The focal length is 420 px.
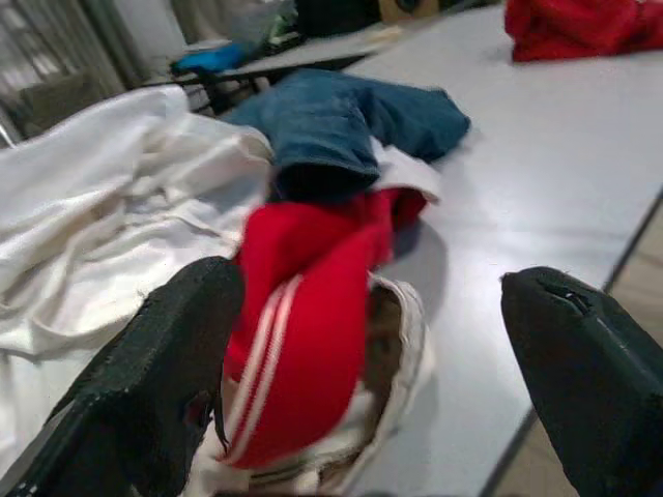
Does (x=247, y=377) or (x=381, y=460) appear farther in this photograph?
(x=381, y=460)

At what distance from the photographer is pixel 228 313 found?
93 mm

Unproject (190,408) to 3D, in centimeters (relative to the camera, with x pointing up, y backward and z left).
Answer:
(-2.6, -7.1, 2.4)

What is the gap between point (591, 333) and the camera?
2.69 inches

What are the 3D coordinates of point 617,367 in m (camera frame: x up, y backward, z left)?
(-0.017, -0.062, -0.042)

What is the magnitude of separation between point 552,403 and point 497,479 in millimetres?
119

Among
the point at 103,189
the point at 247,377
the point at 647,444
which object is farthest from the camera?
the point at 103,189

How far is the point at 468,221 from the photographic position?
1.059 feet

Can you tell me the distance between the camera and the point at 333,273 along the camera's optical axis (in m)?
0.160

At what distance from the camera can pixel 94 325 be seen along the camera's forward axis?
20.3 cm

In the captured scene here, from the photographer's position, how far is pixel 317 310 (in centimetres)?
14.0

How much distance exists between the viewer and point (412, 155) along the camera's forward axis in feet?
1.239

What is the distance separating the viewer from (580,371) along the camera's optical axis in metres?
0.071

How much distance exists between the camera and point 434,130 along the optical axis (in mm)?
388

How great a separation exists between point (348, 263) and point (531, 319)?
8.8 cm

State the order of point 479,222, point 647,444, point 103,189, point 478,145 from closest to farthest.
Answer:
point 647,444
point 103,189
point 479,222
point 478,145

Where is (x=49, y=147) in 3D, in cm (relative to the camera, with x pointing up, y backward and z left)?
(6.3, -25.0, 17.0)

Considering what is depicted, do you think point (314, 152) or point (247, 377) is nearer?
point (247, 377)

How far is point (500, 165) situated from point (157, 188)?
0.286m

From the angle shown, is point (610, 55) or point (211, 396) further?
point (610, 55)

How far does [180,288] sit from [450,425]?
0.164 meters

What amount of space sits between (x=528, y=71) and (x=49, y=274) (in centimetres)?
58.8

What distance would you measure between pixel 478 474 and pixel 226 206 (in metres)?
0.193
